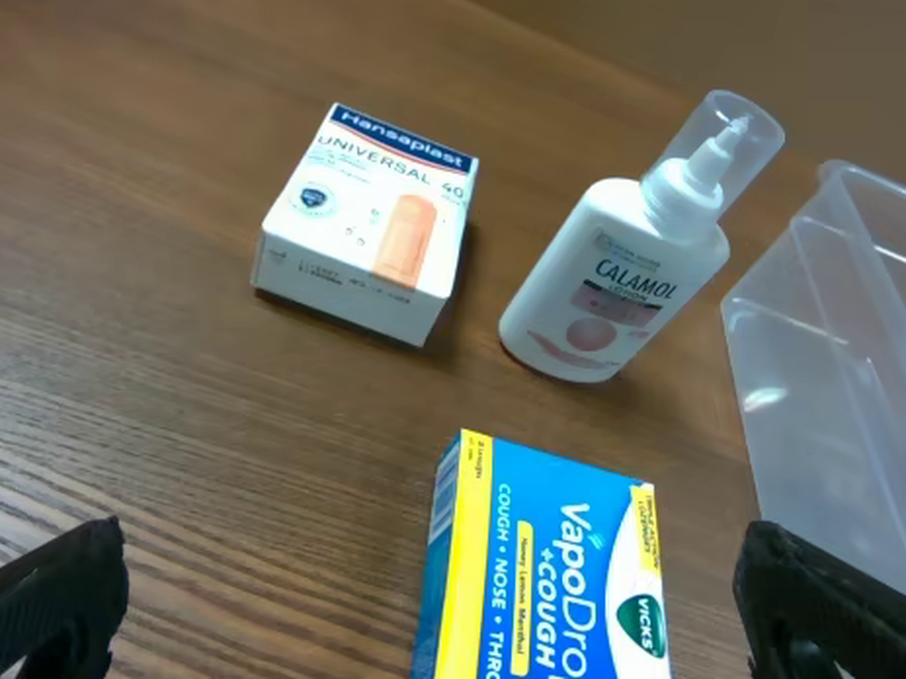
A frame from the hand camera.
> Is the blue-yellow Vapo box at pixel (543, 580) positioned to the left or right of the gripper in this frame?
Right.
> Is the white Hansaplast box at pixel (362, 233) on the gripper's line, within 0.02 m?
No.
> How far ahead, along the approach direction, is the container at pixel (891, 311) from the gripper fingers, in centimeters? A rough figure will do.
16 cm.
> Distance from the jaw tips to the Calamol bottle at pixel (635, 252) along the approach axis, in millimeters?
157 mm.
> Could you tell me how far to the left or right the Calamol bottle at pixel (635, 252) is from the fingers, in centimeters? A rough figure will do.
Right by 8 cm.
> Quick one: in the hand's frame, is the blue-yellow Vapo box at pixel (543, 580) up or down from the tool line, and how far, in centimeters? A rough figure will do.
Down by 9 cm.
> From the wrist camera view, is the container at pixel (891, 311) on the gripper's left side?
No.
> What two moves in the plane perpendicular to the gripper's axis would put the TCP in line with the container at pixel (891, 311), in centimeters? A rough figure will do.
Right by 18 cm, down by 3 cm.
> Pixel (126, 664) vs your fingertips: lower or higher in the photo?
Lower.
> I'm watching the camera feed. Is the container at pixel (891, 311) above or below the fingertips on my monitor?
Above.
